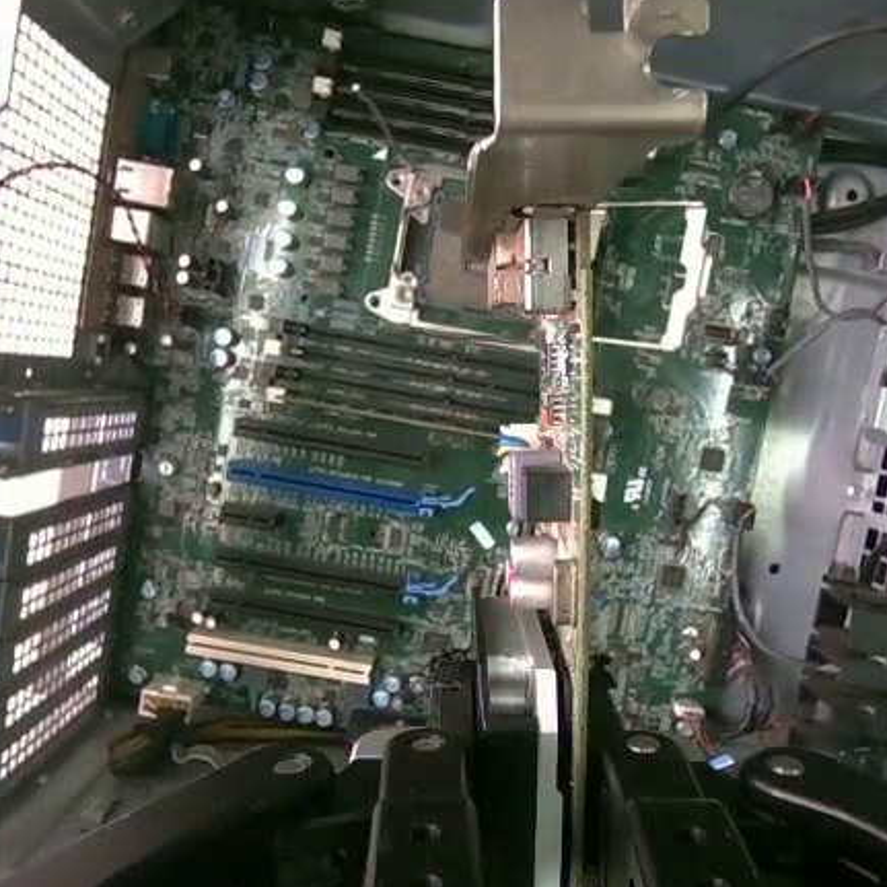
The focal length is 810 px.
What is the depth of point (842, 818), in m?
0.091
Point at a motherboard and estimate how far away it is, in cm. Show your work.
Position in the image: (348, 377)
Edges: (374, 713), (483, 53)
Span in pixels = sqrt((483 - 374)^2 + (713 - 53)^2) = 669 px
Actual span: about 31.0 cm
Depth = focal length * actual span / span in pixels = 810 * 31.0 / 669 = 37.5 cm
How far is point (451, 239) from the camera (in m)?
0.371
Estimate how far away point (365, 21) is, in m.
0.359
